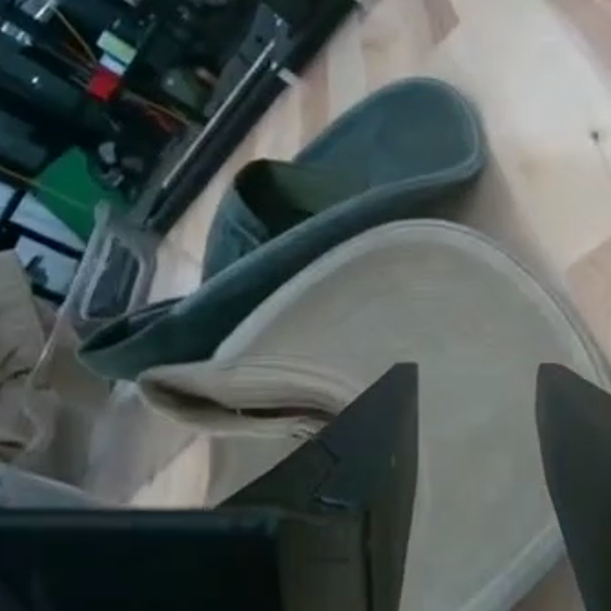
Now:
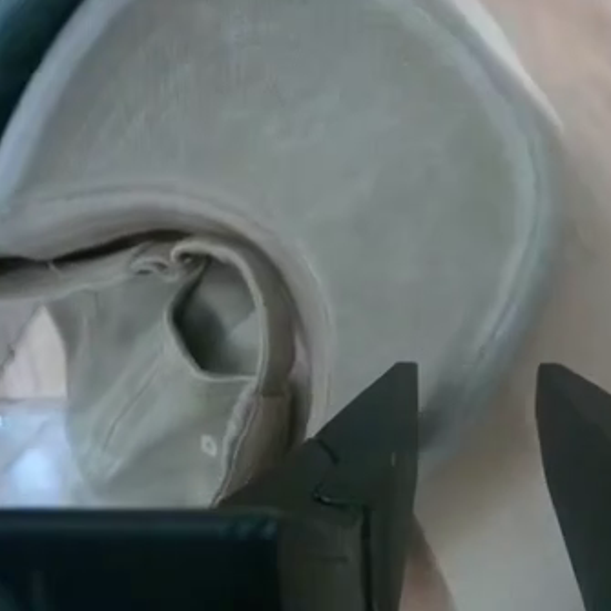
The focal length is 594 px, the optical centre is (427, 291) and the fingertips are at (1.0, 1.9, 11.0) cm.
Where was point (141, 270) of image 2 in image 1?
[294, 434]
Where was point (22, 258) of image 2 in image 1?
[217, 402]
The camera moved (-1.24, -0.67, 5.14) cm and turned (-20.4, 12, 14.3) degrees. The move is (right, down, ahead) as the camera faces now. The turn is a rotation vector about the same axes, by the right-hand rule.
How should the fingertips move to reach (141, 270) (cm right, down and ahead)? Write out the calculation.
Match in image 1: (294, 434)
Lens distortion: small, but there's too little parallax to triangulate reliably
Depth by eye: about 19.4 cm
Right of the camera = (x - centre x) * depth / focal length = (141 - 427) * 19.4 / 594 = -9.3 cm
Down from the camera = (y - centre y) * depth / focal length = (270 - 291) * 19.4 / 594 = -0.7 cm
From the fingertips = (right, down, depth) - fingertips = (-9.3, -0.7, 19.4) - (1.0, 1.9, 11.0) = (-10.3, -2.6, 8.4) cm
Between the fingers? no
